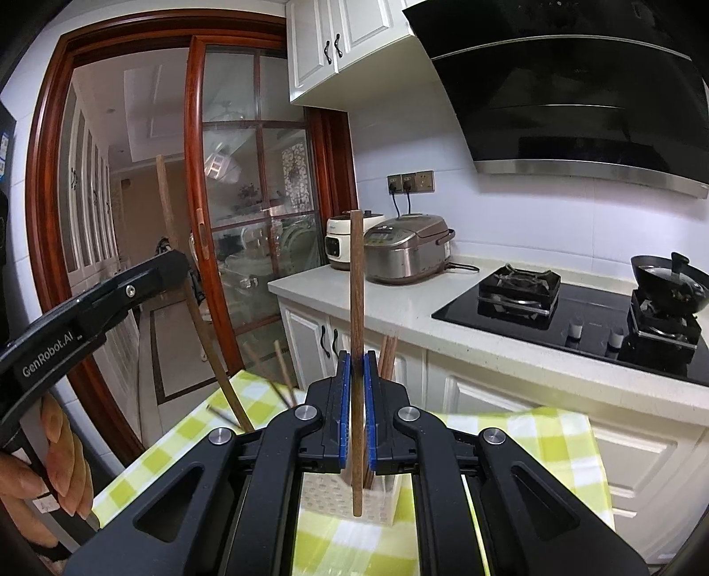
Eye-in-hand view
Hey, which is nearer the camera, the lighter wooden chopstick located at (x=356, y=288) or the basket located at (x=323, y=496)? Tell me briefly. That would be the lighter wooden chopstick.
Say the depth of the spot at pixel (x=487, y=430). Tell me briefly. Close to 6.7 centimetres.
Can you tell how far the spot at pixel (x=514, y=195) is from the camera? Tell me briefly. 83.7 centimetres or so.
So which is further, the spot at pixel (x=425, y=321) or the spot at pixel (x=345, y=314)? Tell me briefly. The spot at pixel (x=345, y=314), I'd say.
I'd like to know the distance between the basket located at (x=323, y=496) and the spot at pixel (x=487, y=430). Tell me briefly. Estimated: 28.5 centimetres.
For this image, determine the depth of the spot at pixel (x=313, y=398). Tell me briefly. The depth is 8.8 centimetres.
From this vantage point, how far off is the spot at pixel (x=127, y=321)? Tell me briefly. It's roughly 217.0 centimetres from the lens.
